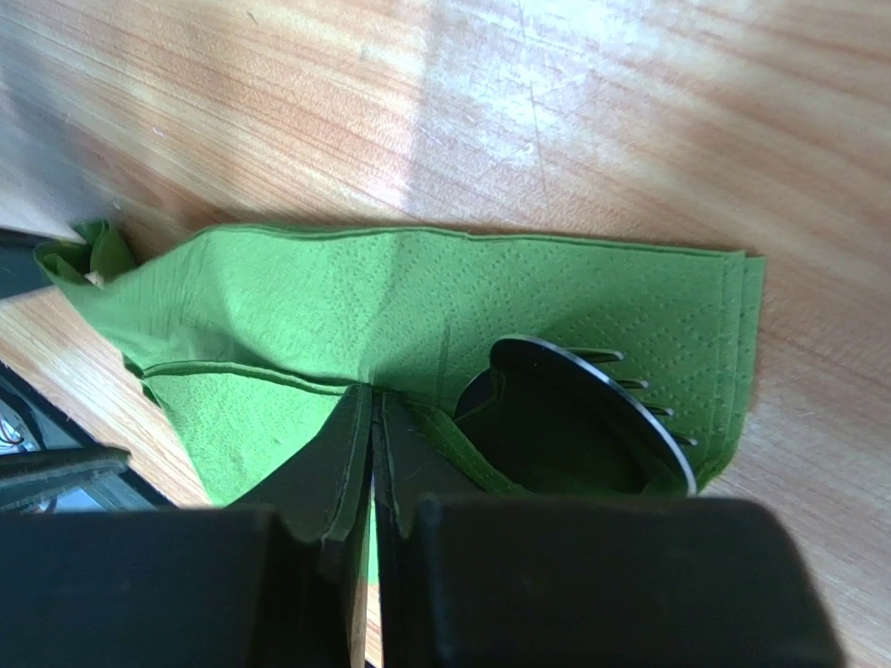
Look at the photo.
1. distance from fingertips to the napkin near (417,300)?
The gap is 0.040 m.
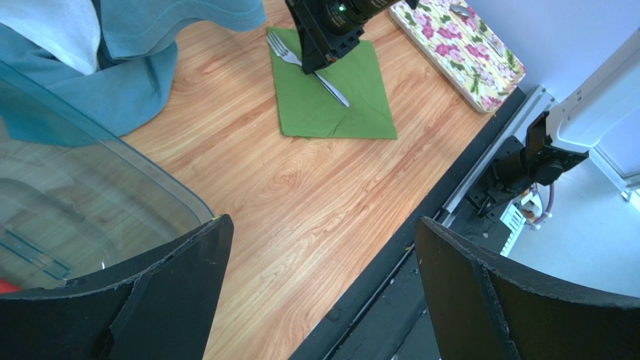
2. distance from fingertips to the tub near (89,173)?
The gap is 0.344 m.
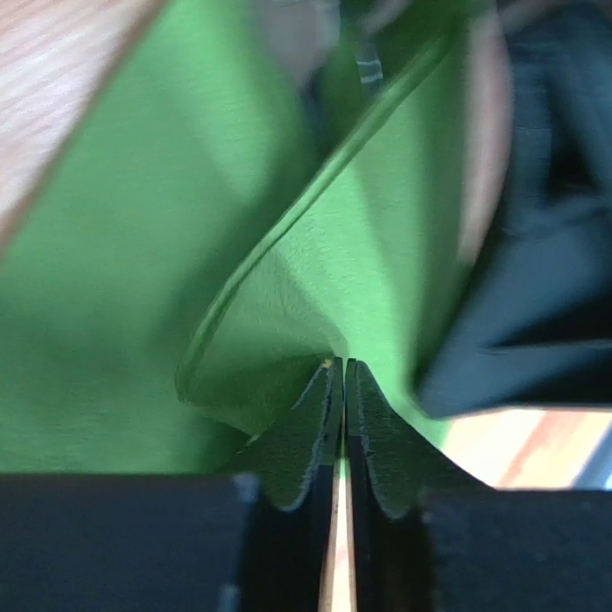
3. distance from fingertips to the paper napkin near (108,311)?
The gap is 0.060 m.
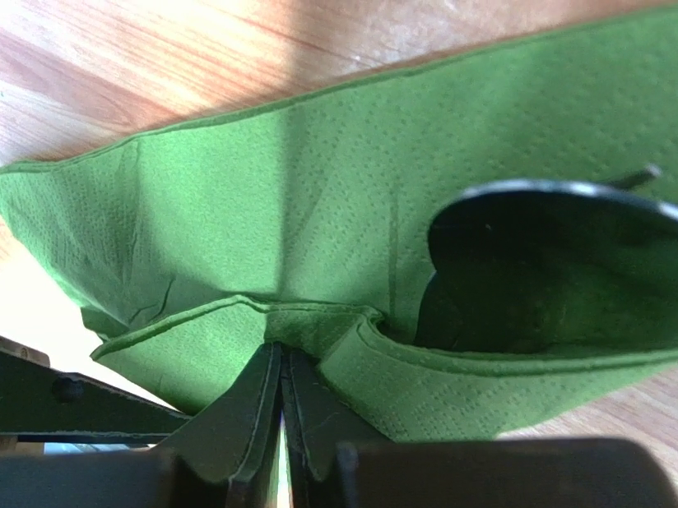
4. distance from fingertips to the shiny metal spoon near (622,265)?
The gap is 0.091 m.
